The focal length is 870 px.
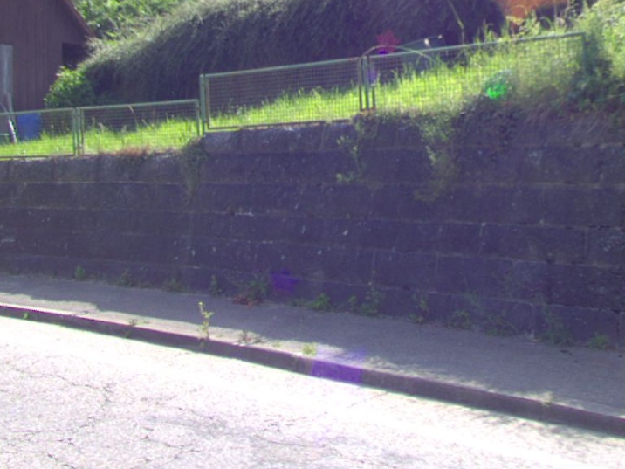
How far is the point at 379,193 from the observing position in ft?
26.1

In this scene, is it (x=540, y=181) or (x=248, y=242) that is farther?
(x=248, y=242)

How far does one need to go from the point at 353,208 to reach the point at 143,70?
878 cm

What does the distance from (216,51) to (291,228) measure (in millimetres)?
6315

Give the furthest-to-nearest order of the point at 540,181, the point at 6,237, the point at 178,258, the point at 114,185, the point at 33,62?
the point at 33,62 → the point at 6,237 → the point at 114,185 → the point at 178,258 → the point at 540,181

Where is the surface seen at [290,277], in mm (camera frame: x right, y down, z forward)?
(-213, 393, 8558)

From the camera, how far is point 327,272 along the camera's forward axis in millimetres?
8224

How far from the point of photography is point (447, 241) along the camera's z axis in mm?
7452

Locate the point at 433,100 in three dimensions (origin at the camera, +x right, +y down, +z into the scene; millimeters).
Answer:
(1108, -1187, 7879)

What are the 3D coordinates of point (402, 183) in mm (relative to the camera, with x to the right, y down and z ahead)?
(812, -449, 7814)

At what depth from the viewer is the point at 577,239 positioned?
6612 mm

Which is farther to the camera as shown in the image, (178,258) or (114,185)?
(114,185)

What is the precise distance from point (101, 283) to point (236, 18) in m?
5.74

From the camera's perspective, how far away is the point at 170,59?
1496 centimetres

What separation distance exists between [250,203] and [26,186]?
3.83 m

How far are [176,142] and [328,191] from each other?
2.54 meters

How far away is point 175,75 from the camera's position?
50.1 ft

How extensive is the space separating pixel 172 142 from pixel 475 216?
425cm

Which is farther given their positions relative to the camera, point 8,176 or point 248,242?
point 8,176

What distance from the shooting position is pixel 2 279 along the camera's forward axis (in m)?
10.9

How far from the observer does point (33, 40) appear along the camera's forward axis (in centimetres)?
1722

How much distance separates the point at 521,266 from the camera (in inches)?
274

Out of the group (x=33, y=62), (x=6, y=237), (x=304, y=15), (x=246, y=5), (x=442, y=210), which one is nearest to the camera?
(x=442, y=210)
